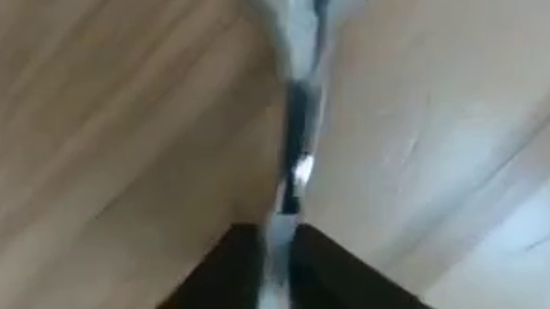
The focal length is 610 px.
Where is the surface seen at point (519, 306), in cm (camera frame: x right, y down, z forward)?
(5.5, 3.4, 14.3)

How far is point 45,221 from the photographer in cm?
9.7

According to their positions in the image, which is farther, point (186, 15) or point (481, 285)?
point (481, 285)

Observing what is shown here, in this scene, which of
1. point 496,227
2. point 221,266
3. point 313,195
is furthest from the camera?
point 496,227

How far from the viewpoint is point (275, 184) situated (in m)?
0.105

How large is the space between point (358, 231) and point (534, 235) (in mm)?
42

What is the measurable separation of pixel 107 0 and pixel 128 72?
1.1 cm

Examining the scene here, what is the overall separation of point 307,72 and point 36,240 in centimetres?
5.2

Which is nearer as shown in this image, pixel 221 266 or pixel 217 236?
pixel 221 266

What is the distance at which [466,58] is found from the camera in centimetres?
10.5

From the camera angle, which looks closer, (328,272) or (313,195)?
(328,272)

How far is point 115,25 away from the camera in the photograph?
86 millimetres

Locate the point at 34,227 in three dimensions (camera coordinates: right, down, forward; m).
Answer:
(-0.040, 0.012, 0.096)

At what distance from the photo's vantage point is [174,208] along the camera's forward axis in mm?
104

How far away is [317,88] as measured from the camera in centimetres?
9.7

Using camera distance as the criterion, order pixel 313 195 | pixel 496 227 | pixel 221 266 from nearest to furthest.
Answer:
1. pixel 221 266
2. pixel 313 195
3. pixel 496 227

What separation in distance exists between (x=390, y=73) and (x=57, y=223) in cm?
6.0

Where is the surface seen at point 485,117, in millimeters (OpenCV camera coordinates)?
(38, -7, 115)

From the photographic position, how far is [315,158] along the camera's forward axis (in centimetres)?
10.4

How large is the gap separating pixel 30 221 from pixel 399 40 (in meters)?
0.066

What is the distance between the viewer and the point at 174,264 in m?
0.109

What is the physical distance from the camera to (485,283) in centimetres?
13.5

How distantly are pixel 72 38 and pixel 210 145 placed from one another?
0.028m
